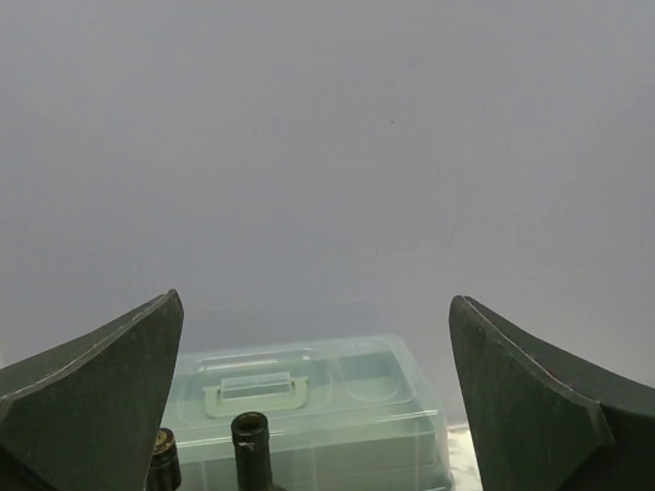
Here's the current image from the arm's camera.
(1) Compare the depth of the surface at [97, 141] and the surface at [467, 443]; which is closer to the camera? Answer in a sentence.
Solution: The closer one is the surface at [97, 141].
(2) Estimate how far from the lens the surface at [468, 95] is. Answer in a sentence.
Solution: The surface at [468, 95] sits about 662 millimetres away.
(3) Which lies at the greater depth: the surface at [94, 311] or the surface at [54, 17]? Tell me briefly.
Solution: Looks like the surface at [94, 311].
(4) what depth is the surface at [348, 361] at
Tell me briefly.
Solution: About 631 millimetres.
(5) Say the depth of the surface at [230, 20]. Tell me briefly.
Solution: Roughly 603 millimetres from the viewpoint.
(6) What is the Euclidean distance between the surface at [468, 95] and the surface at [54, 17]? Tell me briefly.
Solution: 521 millimetres
